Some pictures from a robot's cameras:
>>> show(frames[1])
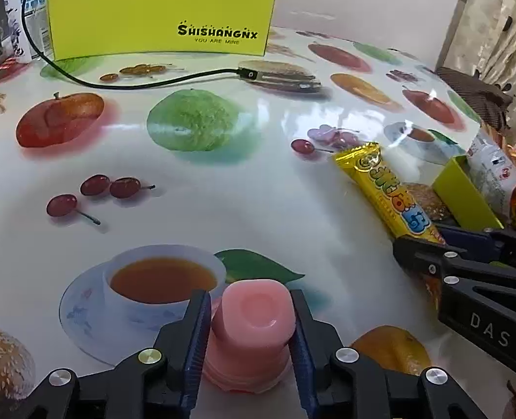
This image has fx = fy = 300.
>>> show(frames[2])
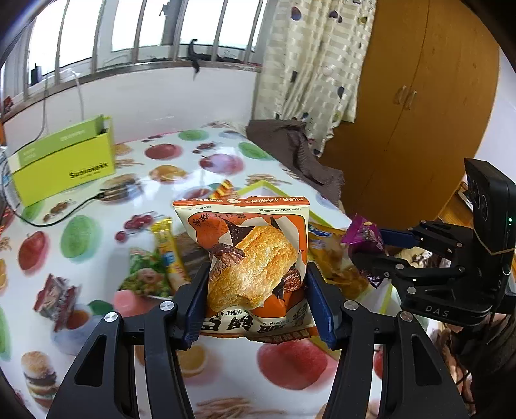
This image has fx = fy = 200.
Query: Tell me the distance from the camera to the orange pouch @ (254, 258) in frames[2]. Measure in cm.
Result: 9.1 cm
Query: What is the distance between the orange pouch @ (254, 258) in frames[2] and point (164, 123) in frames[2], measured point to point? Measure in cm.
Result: 69.3 cm
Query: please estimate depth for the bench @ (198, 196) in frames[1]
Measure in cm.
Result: 17.6 cm
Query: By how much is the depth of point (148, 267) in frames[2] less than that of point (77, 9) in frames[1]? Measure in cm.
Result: 5.5 cm
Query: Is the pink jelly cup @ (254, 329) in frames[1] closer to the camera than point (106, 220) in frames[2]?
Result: yes
